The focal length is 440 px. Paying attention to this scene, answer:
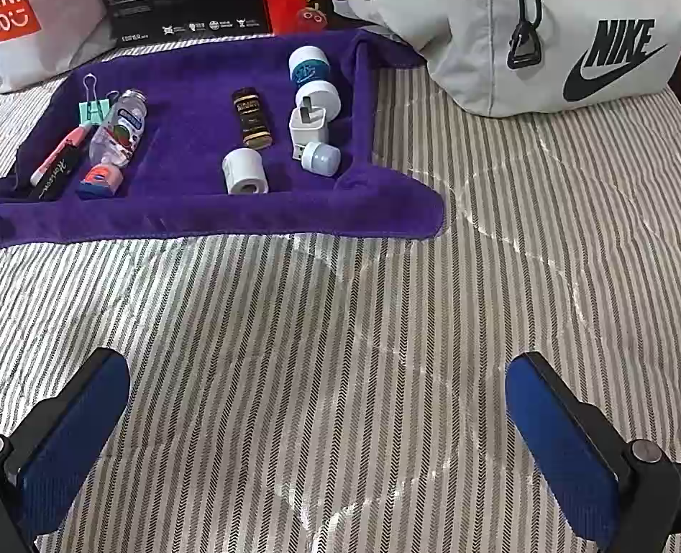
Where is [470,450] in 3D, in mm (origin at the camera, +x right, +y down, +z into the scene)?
(72, 97, 225)

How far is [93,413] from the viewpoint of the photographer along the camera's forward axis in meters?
0.09

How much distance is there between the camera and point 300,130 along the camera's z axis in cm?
31.6

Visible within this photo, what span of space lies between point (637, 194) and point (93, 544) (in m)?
0.46

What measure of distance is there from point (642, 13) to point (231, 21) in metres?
0.44

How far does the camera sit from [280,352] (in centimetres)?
26.4

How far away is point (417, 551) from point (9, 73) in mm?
671

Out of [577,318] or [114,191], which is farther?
[114,191]

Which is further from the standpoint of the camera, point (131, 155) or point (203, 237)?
point (131, 155)

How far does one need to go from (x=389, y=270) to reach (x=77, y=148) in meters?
0.32

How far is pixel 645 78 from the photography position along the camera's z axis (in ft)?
1.08

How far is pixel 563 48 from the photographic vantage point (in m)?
0.28

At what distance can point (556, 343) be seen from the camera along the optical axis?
0.25 m

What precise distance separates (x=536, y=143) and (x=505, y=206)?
0.08 metres

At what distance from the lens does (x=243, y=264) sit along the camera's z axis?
0.30 m

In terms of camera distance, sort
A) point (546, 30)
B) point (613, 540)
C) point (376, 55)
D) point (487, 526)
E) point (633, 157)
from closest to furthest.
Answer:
1. point (613, 540)
2. point (487, 526)
3. point (546, 30)
4. point (633, 157)
5. point (376, 55)

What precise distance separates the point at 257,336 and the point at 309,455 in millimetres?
82

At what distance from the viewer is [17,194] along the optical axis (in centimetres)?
32.3

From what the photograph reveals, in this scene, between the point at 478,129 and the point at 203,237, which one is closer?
the point at 203,237

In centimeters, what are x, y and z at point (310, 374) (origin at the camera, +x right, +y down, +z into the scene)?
(-1.7, 5.8, 25.6)

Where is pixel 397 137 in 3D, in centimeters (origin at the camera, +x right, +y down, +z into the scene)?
(4.8, -11.3, 35.0)

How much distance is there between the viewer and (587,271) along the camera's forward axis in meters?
0.27

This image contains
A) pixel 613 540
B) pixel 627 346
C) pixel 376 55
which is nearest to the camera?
pixel 613 540
